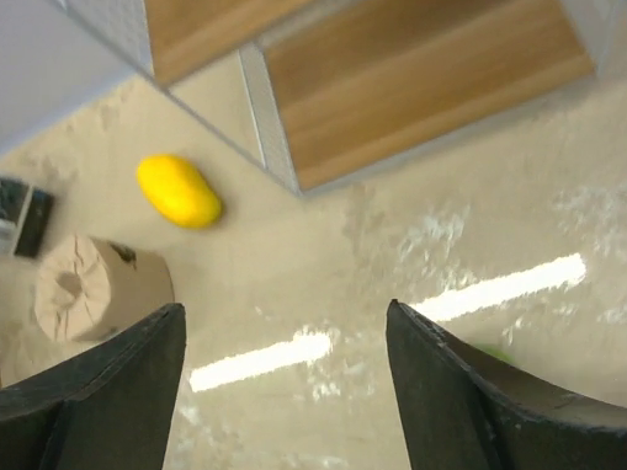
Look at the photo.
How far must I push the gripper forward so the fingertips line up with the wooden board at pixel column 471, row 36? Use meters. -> 0.380 meters
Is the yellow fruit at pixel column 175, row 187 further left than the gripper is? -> yes
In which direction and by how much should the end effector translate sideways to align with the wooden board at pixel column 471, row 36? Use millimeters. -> right: 180 millimeters
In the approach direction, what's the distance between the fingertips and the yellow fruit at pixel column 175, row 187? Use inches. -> 12.4 inches
